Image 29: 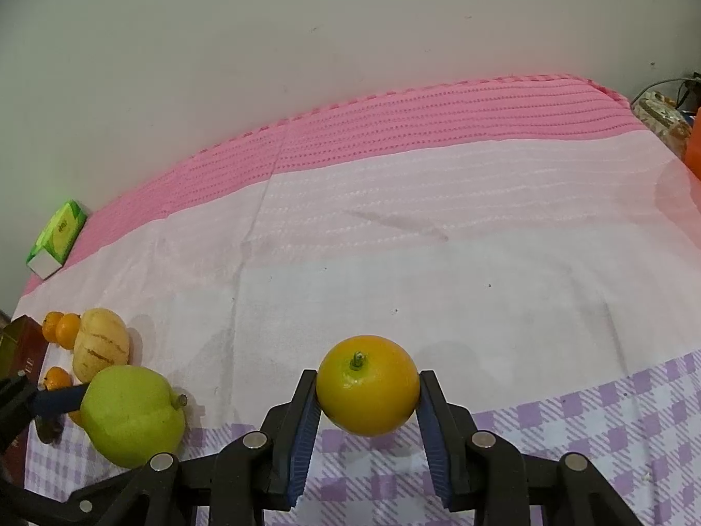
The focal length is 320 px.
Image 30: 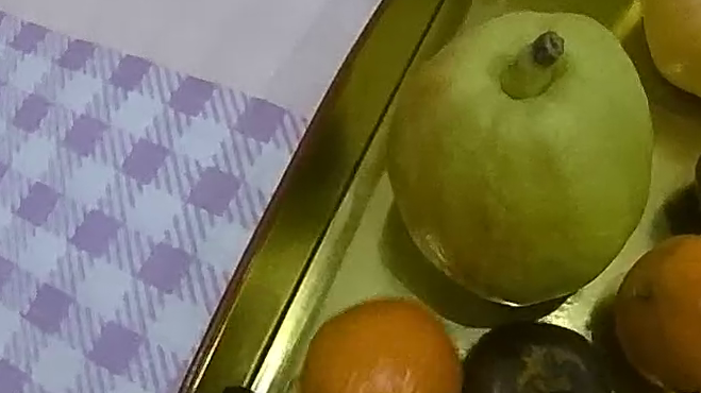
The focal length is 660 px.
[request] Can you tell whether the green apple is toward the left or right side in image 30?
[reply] right
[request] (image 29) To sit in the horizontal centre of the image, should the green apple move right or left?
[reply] right
